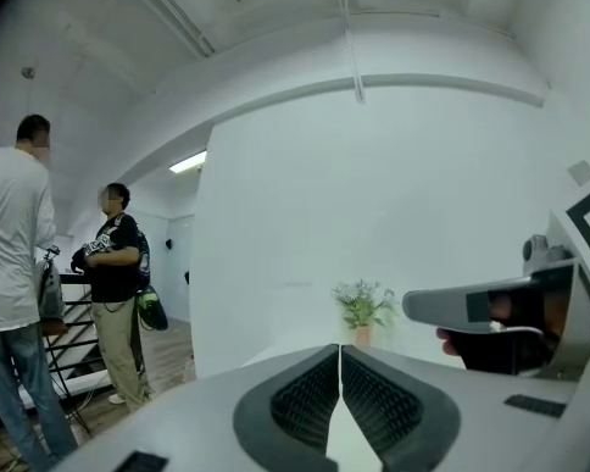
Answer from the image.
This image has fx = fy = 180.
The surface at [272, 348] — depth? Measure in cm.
74.2 centimeters

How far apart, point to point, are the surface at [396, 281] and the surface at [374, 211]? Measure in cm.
30.4 centimeters

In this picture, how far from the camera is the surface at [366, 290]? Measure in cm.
54.7 centimeters

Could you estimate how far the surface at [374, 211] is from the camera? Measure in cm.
72.1 centimeters

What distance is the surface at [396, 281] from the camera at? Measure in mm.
632 millimeters

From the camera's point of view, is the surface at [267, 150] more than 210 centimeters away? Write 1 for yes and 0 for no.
0

